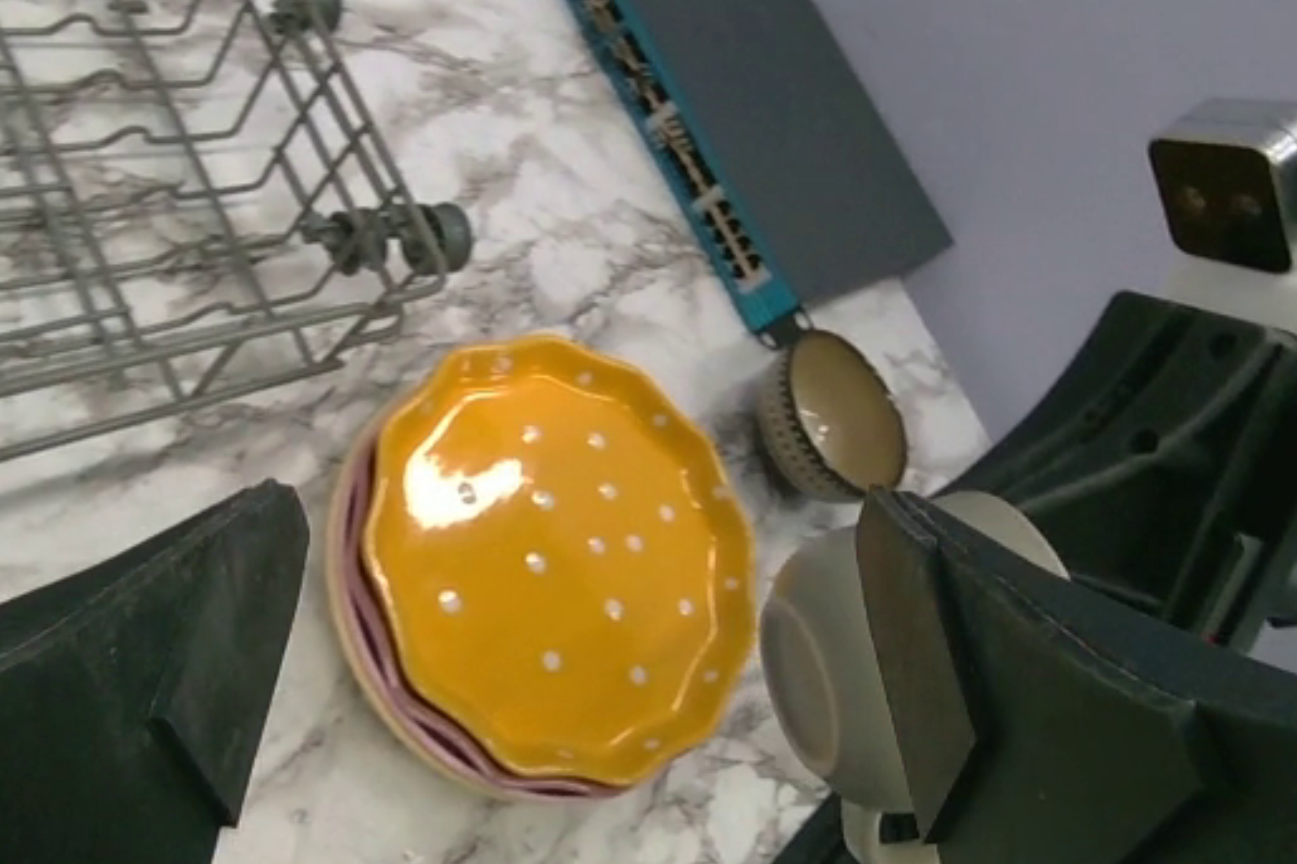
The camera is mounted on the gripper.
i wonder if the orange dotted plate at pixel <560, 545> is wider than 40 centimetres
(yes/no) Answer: no
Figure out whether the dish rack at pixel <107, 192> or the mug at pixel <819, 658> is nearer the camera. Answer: the mug
